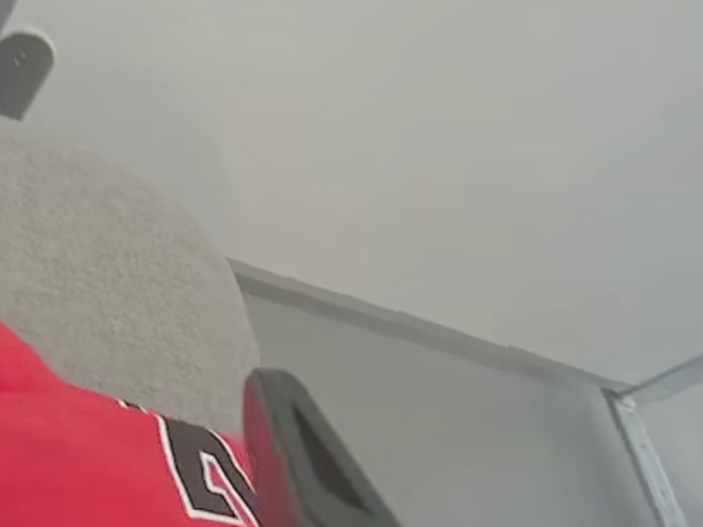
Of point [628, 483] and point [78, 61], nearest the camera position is point [78, 61].
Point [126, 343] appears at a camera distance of 308 mm.
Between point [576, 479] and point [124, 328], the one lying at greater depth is point [576, 479].
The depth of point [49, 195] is 333 mm.
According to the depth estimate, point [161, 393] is 304 mm from the camera.
